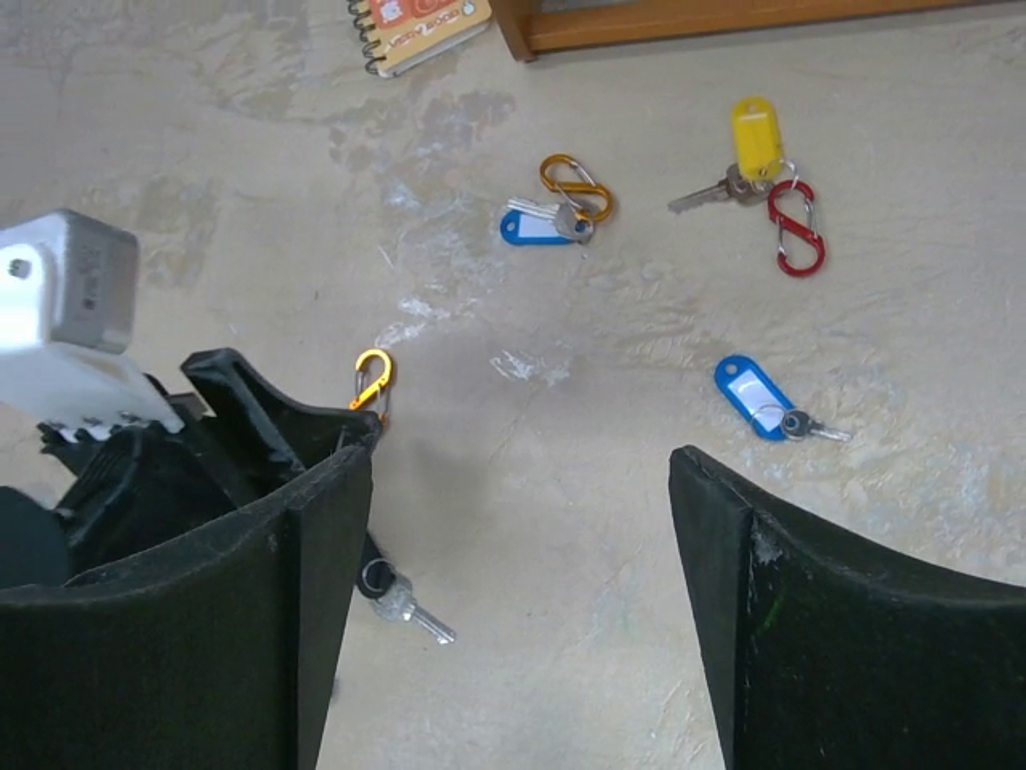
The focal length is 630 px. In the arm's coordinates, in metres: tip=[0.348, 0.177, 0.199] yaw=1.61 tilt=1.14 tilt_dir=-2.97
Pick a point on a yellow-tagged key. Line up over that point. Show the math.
Yellow-tagged key: at (751, 137)
Where the gripper would land: (624, 501)
Offset right in the image ≈ 0.076 m
Offset up in the image ≈ 0.188 m
Image right, in the arm's axes = (cos(yaw), sin(yaw)) = (cos(1.61), sin(1.61)) = (-0.039, 0.999)
Image up, in the arm's axes = (-sin(yaw), cos(yaw)) = (-0.999, -0.039)
Move = offset right · image right + offset up · image up = 0.076 · (-0.039, 0.999) + 0.188 · (-0.999, -0.039) = (-0.191, 0.069) m
New position = tip + move = (0.348, 0.177) + (-0.191, 0.069) = (0.157, 0.246) m
Distance to move = √((-0.191)² + 0.069²) = 0.203 m
Already lined up (within 0.02 m)? 0.203 ≥ 0.02, so no
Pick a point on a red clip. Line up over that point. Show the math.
Red clip: at (794, 225)
Where the gripper would land: (624, 501)
Offset right in the image ≈ 0.092 m
Offset up in the image ≈ 0.135 m
Image right, in the arm's axes = (cos(yaw), sin(yaw)) = (cos(1.61), sin(1.61)) = (-0.039, 0.999)
Image up, in the arm's axes = (-sin(yaw), cos(yaw)) = (-0.999, -0.039)
Move = offset right · image right + offset up · image up = 0.092 · (-0.039, 0.999) + 0.135 · (-0.999, -0.039) = (-0.138, 0.087) m
New position = tip + move = (0.348, 0.177) + (-0.138, 0.087) = (0.210, 0.264) m
Distance to move = √((-0.138)² + 0.087²) = 0.163 m
Already lined up (within 0.02 m)? 0.163 ≥ 0.02, so no
